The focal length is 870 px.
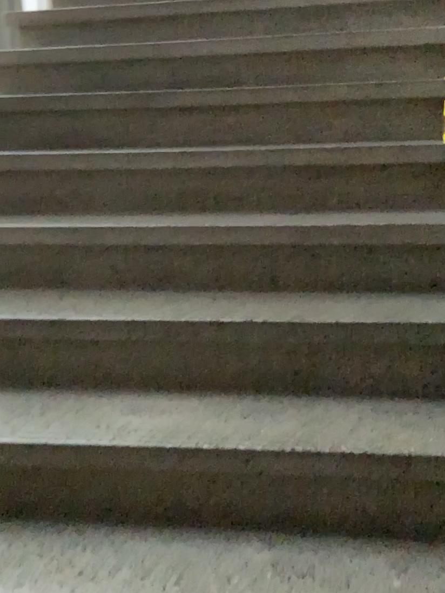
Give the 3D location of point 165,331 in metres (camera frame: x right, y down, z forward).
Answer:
(-0.12, 0.07, 1.82)

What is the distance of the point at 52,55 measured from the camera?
306 cm

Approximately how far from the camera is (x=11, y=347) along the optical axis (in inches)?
73.1

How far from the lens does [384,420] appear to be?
5.16ft

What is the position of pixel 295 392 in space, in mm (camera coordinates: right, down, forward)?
(145, 192, 1739)

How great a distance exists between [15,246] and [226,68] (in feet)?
3.59

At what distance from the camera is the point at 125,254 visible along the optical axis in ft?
6.76

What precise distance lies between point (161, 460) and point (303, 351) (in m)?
0.42

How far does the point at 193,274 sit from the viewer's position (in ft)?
6.69

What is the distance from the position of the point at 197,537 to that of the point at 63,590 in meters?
0.28

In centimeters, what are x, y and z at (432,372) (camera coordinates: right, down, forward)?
(41, 15, 171)

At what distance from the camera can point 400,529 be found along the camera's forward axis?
1.48 meters

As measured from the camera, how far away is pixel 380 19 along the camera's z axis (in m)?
2.99

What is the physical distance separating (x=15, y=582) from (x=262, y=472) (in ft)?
1.47

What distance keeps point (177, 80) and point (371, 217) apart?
1.10 m

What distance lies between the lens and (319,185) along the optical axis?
224 centimetres

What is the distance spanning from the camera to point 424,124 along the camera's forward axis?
8.01 feet
